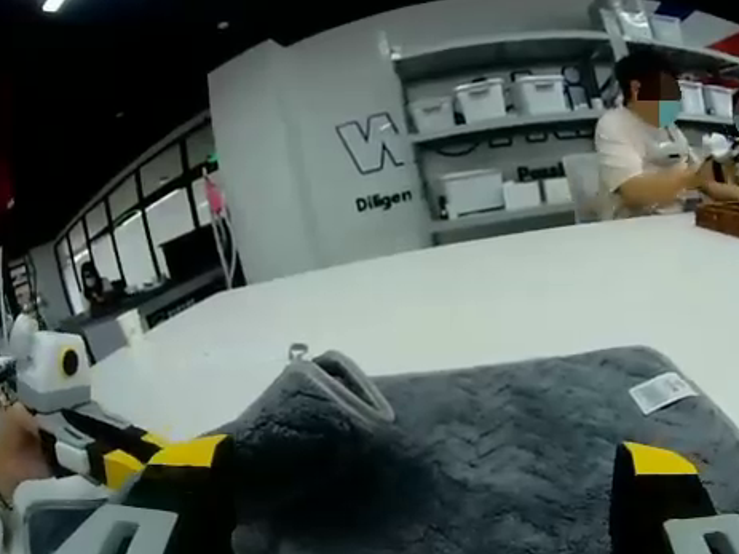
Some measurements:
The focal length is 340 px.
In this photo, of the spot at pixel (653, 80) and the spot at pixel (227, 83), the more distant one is the spot at pixel (227, 83).
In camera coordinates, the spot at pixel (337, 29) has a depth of 2.34 m.
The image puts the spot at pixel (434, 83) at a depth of 2.26 m.
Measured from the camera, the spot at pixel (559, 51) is 1.73 m away.
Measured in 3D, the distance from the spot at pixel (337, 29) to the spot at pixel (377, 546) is 3.19 m.
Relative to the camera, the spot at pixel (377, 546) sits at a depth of 0.13 m.
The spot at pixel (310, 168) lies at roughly 2.70 m from the camera.
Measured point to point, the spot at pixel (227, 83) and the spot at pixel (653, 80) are 3.11 m apart.
